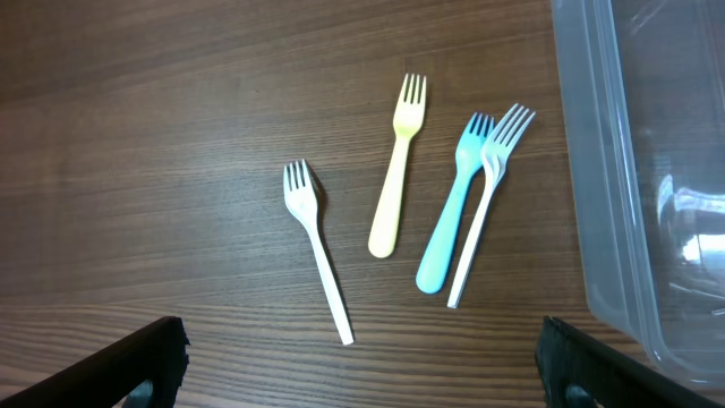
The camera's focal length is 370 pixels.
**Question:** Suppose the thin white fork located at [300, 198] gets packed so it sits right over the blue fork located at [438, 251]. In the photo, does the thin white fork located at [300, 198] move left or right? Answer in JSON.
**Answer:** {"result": "right"}

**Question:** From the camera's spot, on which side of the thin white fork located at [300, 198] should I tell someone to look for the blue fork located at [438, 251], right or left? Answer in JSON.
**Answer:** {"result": "right"}

